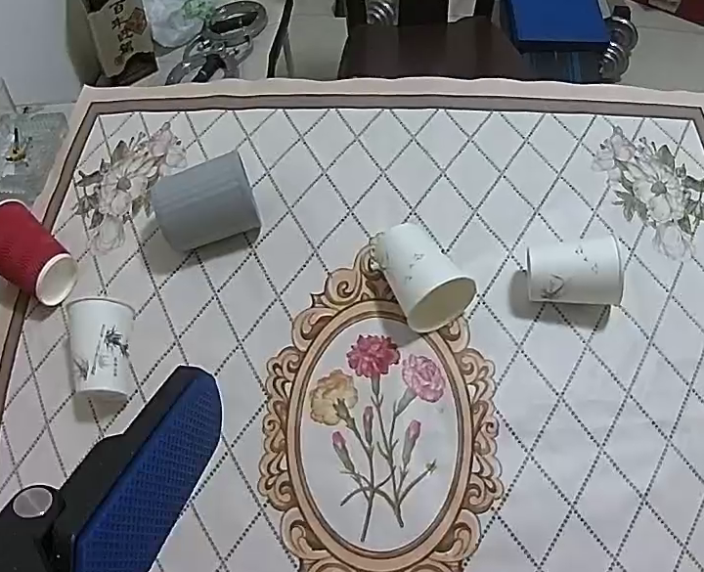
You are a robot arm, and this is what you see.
Looking through the camera, the spot at (400,139) is about 707 millimeters away.
In camera coordinates, the spot at (448,47) has a depth of 1294 millimeters.
The estimated depth of the spot at (124,280) from the camera is 644 millimeters.
The 3D distance between the spot at (699,112) and the spot at (400,139) comes to 416 millimeters.
From the lens, the spot at (632,59) is about 1776 millimeters away.
